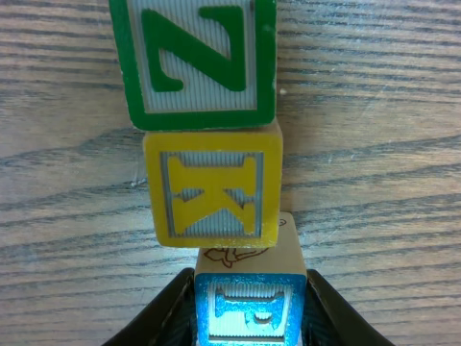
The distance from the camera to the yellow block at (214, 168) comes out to 3 inches.
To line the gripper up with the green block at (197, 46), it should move 0 inches to the left and 3 inches up.
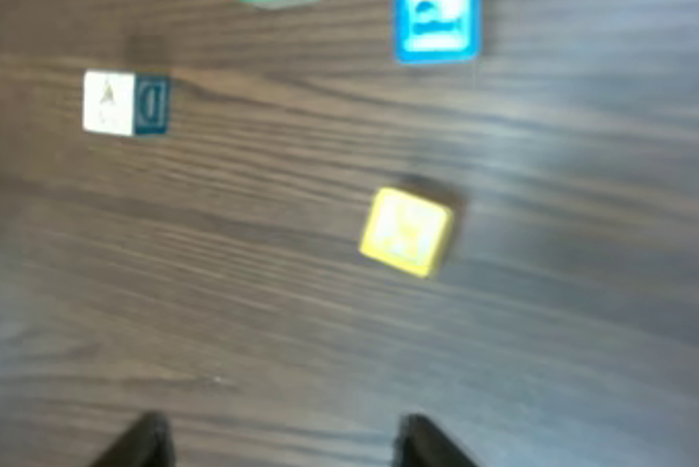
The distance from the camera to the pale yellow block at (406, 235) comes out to 11 inches.
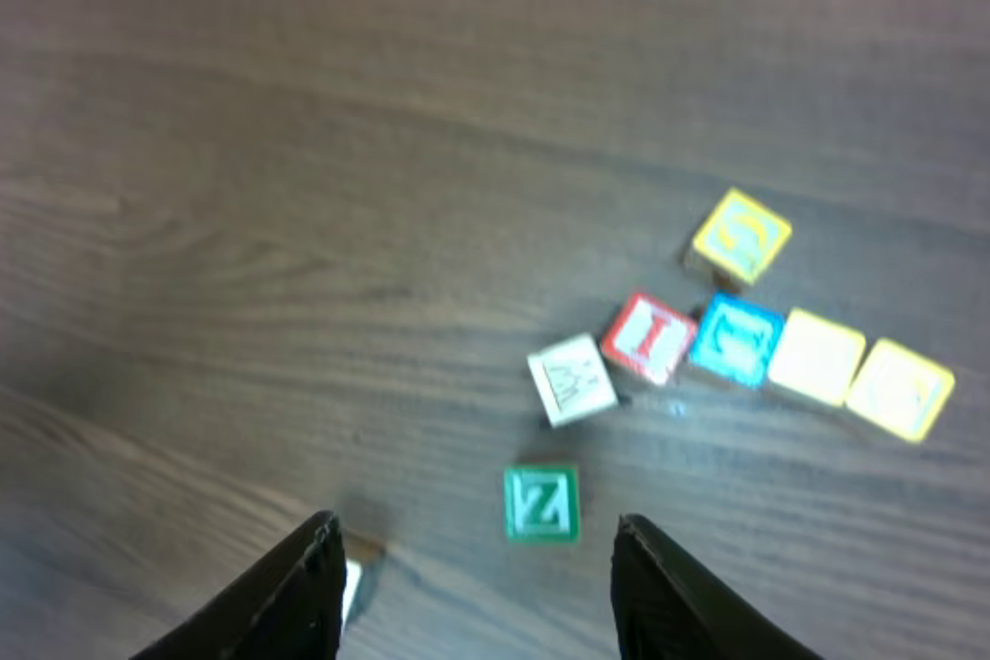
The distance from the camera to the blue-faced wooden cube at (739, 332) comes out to 9 inches.
